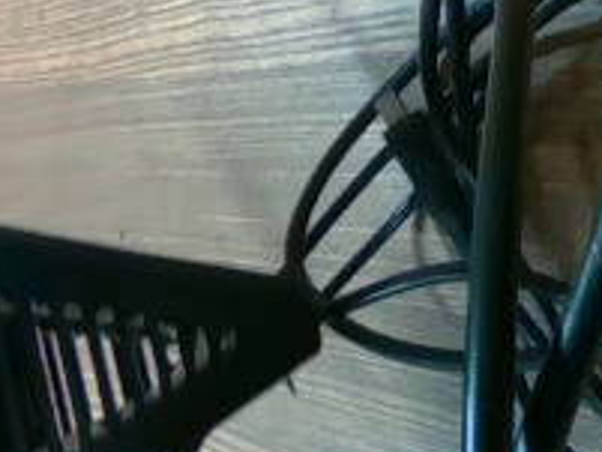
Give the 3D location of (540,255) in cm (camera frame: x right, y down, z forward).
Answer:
(5.5, 0.7, 21.5)

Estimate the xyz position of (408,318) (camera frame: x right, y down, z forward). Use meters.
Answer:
(0.029, 0.024, 0.255)

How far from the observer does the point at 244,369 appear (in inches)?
6.92

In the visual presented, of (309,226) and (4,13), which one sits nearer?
(309,226)

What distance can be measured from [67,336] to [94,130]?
0.227 m

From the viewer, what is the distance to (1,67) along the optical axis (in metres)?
0.445

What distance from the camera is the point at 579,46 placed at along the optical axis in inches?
7.82

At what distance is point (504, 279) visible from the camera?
0.256ft

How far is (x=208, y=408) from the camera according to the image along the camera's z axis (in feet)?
0.564

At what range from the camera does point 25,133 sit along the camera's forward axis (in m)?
0.435

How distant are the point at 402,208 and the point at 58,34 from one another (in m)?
0.199

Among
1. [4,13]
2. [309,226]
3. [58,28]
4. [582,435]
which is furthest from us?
[4,13]

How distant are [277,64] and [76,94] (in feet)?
0.427

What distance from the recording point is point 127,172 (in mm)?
368

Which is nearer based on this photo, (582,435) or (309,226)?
(582,435)

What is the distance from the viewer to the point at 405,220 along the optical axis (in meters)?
0.251

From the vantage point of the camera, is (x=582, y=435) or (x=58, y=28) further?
(x=58, y=28)

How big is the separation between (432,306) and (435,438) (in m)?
0.036

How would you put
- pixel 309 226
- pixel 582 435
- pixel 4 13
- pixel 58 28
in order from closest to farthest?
pixel 582 435 → pixel 309 226 → pixel 58 28 → pixel 4 13

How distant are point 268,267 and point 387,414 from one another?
6.3 centimetres

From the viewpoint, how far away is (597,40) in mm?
195

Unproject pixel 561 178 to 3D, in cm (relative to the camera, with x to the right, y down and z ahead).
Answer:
(5.7, -1.1, 20.7)

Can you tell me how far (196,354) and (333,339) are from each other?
11.1 cm
